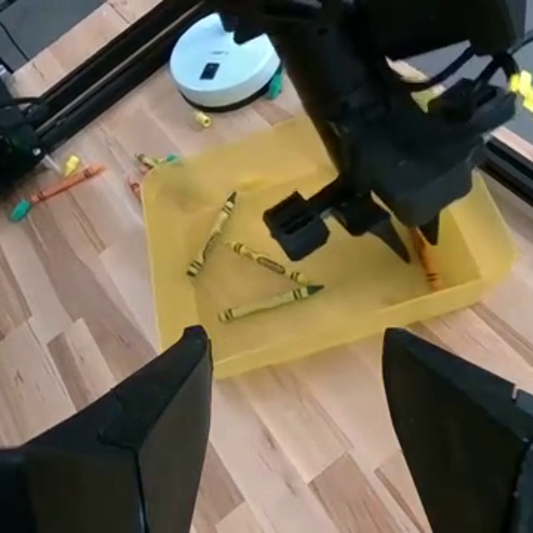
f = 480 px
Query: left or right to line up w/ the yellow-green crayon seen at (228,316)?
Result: left
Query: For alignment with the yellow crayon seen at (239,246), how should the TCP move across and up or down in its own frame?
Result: left: 3.0 centimetres, down: 8.3 centimetres
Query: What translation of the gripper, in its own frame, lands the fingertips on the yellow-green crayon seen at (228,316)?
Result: left: 3.8 centimetres, down: 13.1 centimetres, forward: 27.8 centimetres
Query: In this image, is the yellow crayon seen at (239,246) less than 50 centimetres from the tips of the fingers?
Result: yes
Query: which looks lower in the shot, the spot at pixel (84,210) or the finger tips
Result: the finger tips
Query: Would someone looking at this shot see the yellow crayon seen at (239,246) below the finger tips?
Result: no
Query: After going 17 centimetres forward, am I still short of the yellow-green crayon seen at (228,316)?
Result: yes
